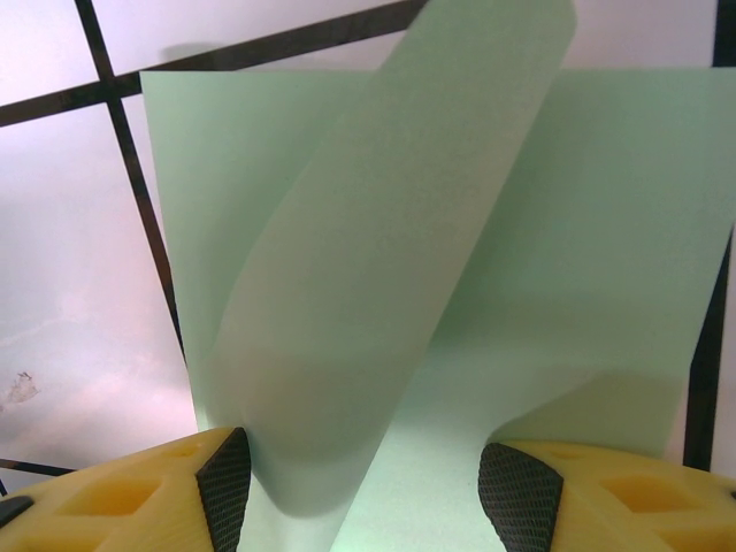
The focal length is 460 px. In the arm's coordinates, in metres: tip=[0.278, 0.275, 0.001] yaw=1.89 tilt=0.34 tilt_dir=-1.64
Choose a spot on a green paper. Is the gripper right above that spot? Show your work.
Green paper: at (566, 338)
Spot straight below the gripper: (377, 448)
Offset right in the image ≈ 0.032 m
Offset up in the image ≈ 0.032 m
Image right, in the arm's axes = (cos(yaw), sin(yaw)) = (cos(1.89), sin(1.89)) = (-0.314, 0.949)
Image up, in the arm's axes = (-sin(yaw), cos(yaw)) = (-0.949, -0.314)
Move = offset right × image right + offset up × image up = 0.032 × (-0.314, 0.949) + 0.032 × (-0.949, -0.314) = (-0.040, 0.020) m
New position = tip + move = (0.278, 0.275) + (-0.040, 0.020) = (0.238, 0.295) m
Length of the move = √((-0.040)² + 0.020²) = 0.045 m
Lined up (within 0.02 m)? 0.045 ≥ 0.02, so no
